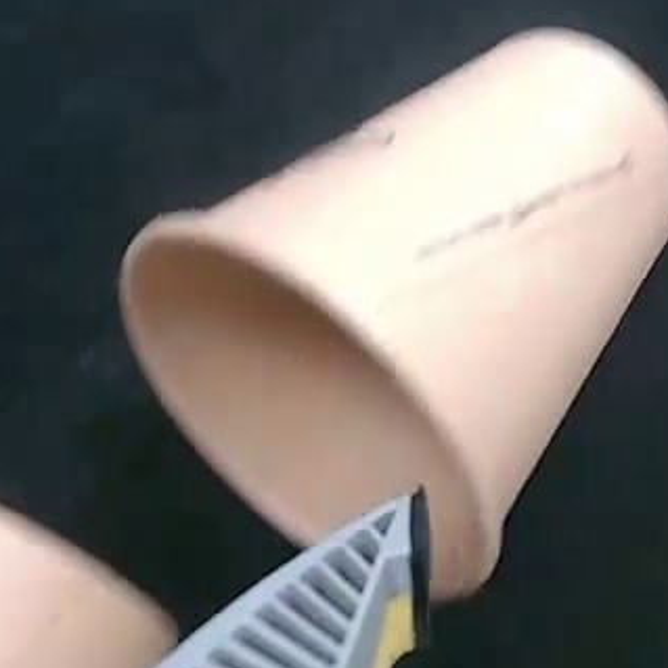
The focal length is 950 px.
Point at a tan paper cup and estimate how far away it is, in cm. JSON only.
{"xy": [382, 321], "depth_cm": 11.9}
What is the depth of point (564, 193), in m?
0.15
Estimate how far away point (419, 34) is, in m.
0.22
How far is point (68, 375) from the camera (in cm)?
17.1
